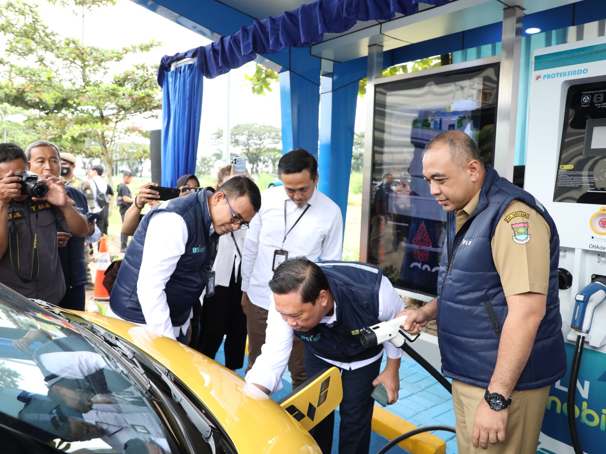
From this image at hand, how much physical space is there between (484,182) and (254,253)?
198cm

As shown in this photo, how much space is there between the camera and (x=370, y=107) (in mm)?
4177

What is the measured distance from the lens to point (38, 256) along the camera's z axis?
9.70ft

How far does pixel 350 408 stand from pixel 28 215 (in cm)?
232

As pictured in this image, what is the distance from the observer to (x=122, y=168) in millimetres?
18709

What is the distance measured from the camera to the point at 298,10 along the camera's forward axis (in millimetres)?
3629

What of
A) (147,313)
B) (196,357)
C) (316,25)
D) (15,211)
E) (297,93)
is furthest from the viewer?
(297,93)

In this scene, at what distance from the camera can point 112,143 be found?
626 inches

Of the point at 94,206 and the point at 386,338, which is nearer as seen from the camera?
the point at 386,338

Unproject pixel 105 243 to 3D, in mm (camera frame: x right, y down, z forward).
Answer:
(-3388, 290, 7902)

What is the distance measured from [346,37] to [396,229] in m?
1.93

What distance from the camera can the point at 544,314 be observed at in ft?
5.98

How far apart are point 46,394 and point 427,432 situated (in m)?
2.51

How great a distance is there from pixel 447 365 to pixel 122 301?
1.77 m

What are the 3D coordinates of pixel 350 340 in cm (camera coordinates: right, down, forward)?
(23, 54, 217)

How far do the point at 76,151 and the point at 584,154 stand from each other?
54.0 feet

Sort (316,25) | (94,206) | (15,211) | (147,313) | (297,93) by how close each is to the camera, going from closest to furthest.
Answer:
(147,313), (15,211), (316,25), (297,93), (94,206)

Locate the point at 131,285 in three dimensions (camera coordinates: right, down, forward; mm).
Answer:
(-956, 330, 2569)

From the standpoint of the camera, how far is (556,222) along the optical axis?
244 cm

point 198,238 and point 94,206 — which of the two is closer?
point 198,238

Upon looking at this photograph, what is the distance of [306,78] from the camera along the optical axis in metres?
4.93

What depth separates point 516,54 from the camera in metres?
3.07

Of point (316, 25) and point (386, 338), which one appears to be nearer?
point (386, 338)
